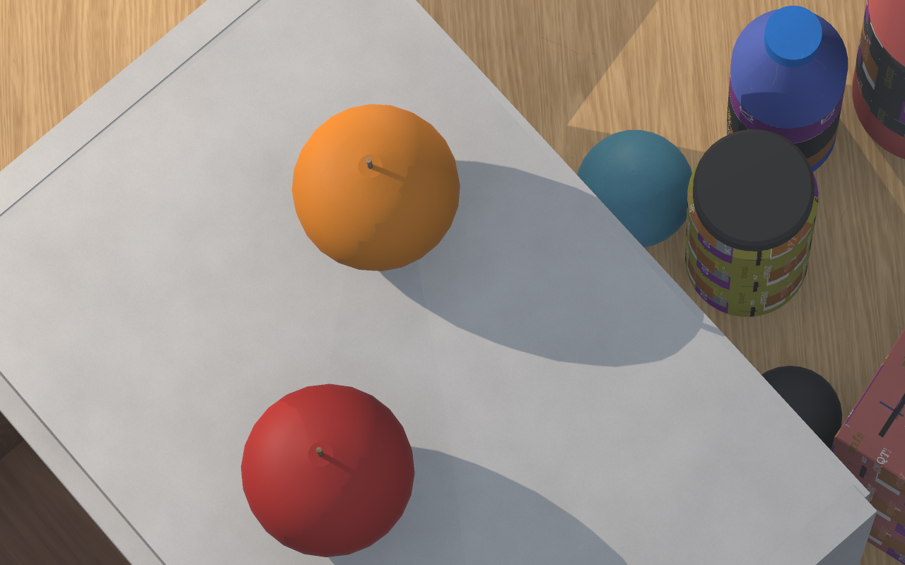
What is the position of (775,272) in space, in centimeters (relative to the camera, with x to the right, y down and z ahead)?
(17.4, -0.6, 191.5)

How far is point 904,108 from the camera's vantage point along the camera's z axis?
6.370 feet

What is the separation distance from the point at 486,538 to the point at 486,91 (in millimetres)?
222

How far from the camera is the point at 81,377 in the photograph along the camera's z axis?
5.629ft

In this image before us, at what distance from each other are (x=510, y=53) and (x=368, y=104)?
12.80 inches

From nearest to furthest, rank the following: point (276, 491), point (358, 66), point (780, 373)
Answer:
point (276, 491) < point (358, 66) < point (780, 373)

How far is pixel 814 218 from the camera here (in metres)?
1.887

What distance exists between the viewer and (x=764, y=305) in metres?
1.982

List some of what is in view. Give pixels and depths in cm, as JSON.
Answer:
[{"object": "jar", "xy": [750, 222], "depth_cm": 186.5}, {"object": "bottle", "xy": [789, 80], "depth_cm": 189.0}]

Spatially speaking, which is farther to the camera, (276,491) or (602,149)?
(602,149)

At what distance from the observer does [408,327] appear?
171.3cm

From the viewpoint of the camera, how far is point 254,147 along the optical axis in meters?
1.740

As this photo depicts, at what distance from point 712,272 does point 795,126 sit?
9.1cm

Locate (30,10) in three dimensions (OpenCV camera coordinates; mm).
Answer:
(-246, -159, 2078)

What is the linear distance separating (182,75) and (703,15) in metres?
0.415

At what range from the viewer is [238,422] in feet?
5.597

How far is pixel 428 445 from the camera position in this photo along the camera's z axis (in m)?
1.698

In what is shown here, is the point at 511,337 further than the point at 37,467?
No
